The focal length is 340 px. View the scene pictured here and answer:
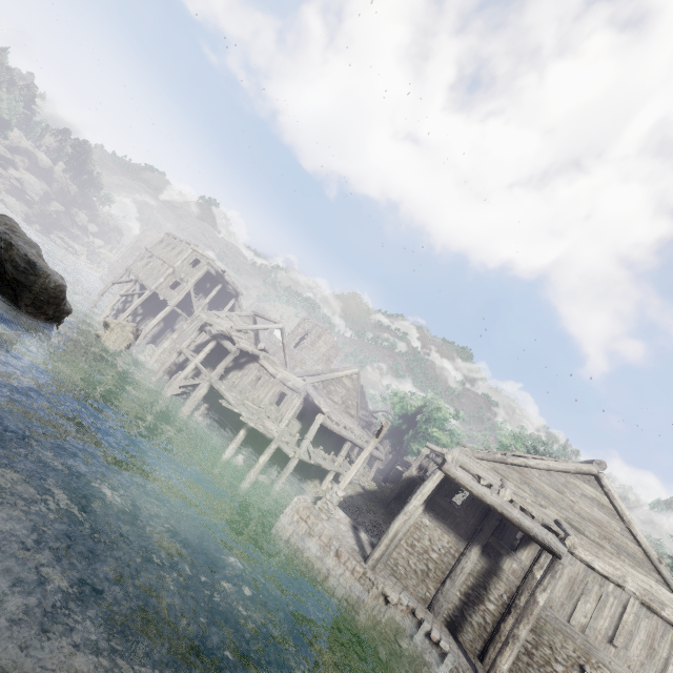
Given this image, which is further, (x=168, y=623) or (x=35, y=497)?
(x=35, y=497)

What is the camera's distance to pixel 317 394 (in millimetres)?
20109

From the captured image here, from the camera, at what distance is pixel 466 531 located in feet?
45.6

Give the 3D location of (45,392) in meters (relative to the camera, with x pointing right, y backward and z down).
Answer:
(-9.86, -11.41, 1.91)

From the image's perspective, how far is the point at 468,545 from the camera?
1354cm

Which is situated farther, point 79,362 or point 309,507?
point 79,362

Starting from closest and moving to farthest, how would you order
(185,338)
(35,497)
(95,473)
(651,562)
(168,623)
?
(168,623) → (35,497) → (95,473) → (651,562) → (185,338)

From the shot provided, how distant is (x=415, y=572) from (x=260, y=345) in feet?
50.8

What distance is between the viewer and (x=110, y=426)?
1255 cm

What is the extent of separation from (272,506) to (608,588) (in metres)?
13.3

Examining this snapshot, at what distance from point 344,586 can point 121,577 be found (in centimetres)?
798

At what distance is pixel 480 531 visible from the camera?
535 inches

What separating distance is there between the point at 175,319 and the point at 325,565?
29500 millimetres

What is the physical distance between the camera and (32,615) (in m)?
4.97

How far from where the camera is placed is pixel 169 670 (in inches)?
224

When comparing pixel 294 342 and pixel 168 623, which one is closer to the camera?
pixel 168 623

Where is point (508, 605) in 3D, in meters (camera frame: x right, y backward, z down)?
(6.41, -12.55, 10.02)

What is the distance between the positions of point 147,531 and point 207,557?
185cm

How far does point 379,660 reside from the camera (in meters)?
10.2

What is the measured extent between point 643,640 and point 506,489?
6193 millimetres

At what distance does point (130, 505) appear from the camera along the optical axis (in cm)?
908

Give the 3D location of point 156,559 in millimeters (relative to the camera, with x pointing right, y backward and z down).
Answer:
(-4214, -7863, 5222)

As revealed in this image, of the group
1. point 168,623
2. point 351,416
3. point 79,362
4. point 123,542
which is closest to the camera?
point 168,623
